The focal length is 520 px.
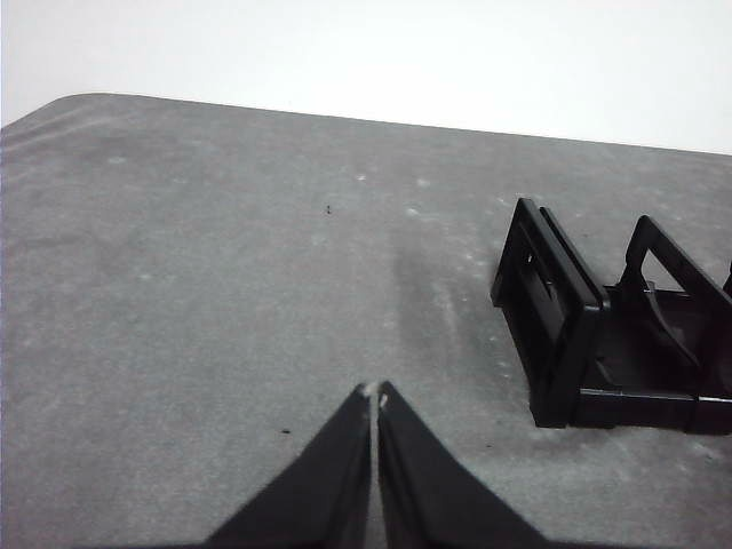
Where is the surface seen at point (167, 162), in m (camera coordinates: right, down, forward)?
(-0.204, -0.110, 0.512)

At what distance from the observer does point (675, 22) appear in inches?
24.70

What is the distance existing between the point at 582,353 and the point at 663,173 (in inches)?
19.13

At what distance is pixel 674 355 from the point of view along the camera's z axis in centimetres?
30.4

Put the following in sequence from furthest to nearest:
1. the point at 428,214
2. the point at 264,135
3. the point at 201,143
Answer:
the point at 264,135 > the point at 201,143 > the point at 428,214

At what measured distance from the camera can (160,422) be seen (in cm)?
25.2

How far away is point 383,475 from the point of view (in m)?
0.111

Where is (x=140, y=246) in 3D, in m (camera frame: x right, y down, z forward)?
(-0.171, -0.021, 0.381)

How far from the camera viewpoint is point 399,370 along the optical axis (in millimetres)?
299

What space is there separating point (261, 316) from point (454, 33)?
0.477 metres

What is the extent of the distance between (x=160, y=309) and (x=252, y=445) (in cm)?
12.3

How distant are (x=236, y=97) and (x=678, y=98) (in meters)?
0.576

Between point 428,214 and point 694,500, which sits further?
point 428,214

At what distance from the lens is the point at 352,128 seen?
659 mm

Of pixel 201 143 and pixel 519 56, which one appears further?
pixel 519 56

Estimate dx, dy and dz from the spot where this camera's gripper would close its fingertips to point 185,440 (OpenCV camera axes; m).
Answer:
(-0.089, 0.048, 0.121)

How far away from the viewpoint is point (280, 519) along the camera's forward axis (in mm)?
72

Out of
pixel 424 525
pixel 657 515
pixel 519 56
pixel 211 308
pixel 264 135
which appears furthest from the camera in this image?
pixel 519 56

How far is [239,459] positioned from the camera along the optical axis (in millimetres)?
240

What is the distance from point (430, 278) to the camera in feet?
1.263

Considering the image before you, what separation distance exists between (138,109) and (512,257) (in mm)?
518

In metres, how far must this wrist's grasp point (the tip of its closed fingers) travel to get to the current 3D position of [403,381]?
0.172

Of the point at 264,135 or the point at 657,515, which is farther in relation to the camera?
the point at 264,135

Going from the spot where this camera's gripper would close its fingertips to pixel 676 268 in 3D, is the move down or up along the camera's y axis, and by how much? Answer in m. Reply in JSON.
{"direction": "up", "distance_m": 0.034}

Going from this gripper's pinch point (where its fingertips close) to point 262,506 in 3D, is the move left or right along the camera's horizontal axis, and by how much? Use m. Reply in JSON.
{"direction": "left", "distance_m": 0.017}

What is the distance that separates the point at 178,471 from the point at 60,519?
4.7cm

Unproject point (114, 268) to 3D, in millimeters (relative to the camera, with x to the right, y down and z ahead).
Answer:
(-177, -5, 356)
